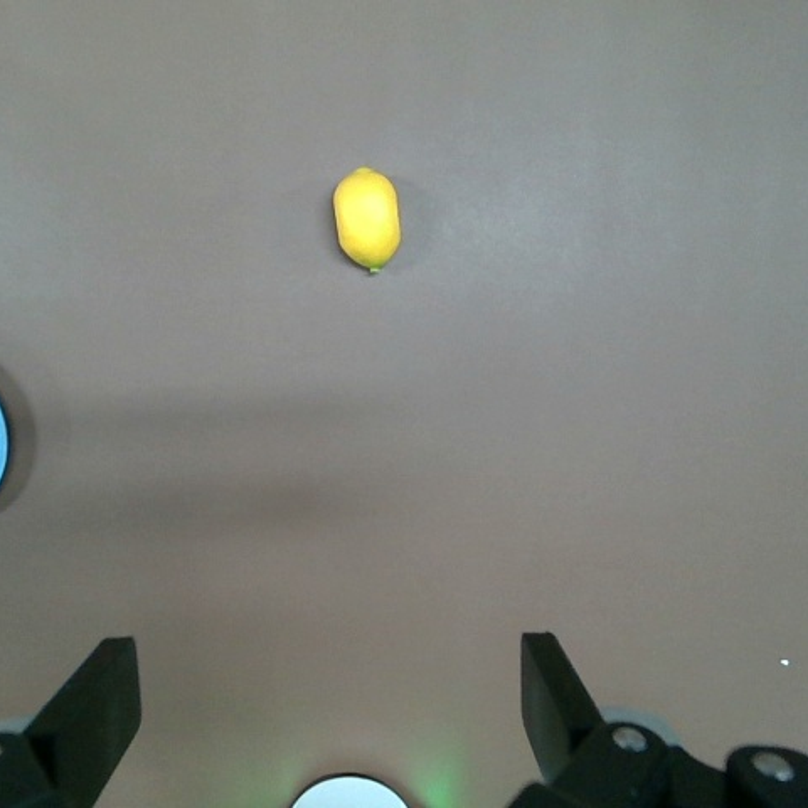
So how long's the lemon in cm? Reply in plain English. It's about 9.5 cm long.
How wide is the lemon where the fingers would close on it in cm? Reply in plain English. I'd estimate 5.5 cm.
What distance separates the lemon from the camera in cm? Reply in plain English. I'd estimate 57.6 cm.
